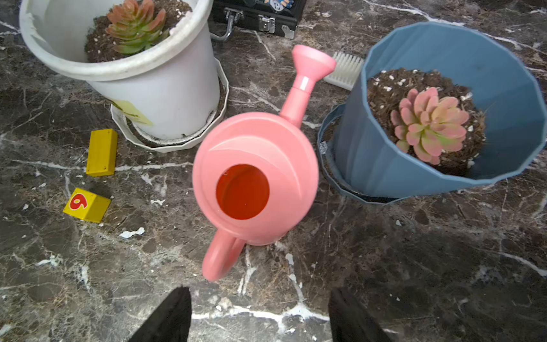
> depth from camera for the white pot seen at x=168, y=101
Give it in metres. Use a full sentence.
Looking through the camera, the white pot seen at x=168, y=101 is about 0.215 m away.
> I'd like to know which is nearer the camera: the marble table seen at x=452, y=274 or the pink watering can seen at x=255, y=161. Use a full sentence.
Of the marble table seen at x=452, y=274 and the pink watering can seen at x=255, y=161, the one in front from the camera's view is the pink watering can.
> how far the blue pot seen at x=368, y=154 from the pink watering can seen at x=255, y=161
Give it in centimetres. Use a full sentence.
The pink watering can seen at x=255, y=161 lies at a distance from the blue pot seen at x=368, y=154 of about 10.1 cm.
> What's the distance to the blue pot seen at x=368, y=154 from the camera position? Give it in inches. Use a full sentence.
The range from the camera to the blue pot seen at x=368, y=154 is 7.5 in.
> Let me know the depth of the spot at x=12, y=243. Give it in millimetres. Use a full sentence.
From the viewpoint of this photo, the spot at x=12, y=243 is 241 mm away.
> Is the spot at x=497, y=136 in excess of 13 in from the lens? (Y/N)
N
